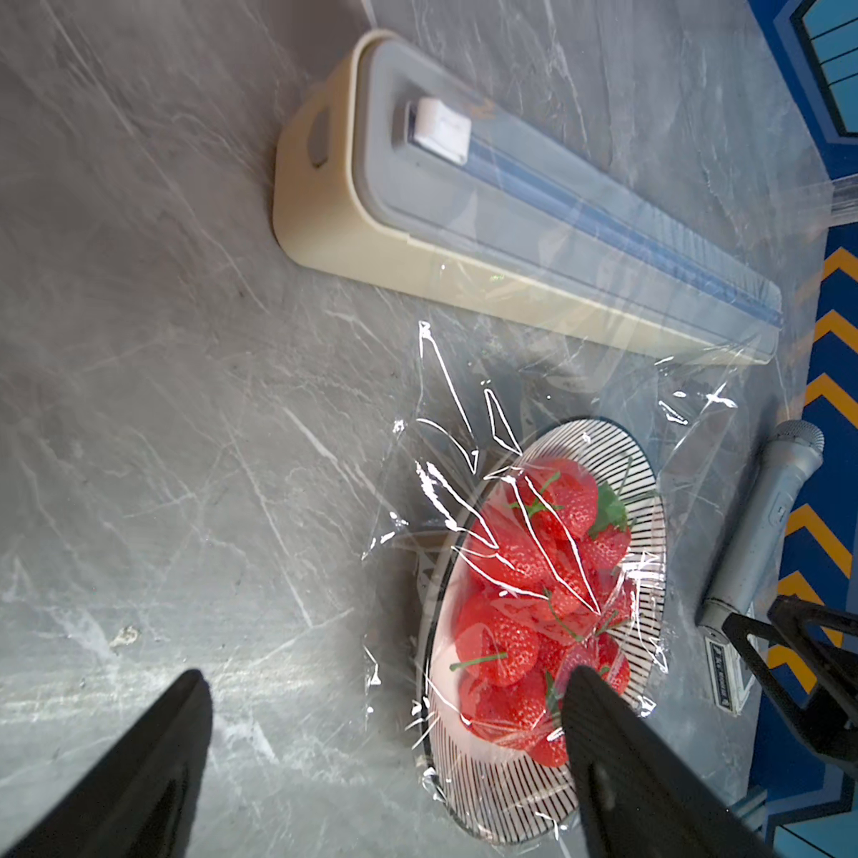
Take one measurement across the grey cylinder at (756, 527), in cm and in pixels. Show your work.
True size ~ 22.7 cm
Opposite edges: (705, 632), (808, 422)
Size in pixels = sqrt((808 - 705)**2 + (632 - 422)**2) = 234 px
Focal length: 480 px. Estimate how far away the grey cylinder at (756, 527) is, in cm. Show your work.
Distance = focal length * true size / size in pixels = 480 * 22.7 / 234 = 46.6 cm
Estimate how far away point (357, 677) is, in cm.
21.7
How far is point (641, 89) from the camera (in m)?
0.329
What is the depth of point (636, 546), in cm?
29.2
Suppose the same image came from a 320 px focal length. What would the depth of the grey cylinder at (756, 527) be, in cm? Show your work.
Distance = focal length * true size / size in pixels = 320 * 22.7 / 234 = 31.0 cm
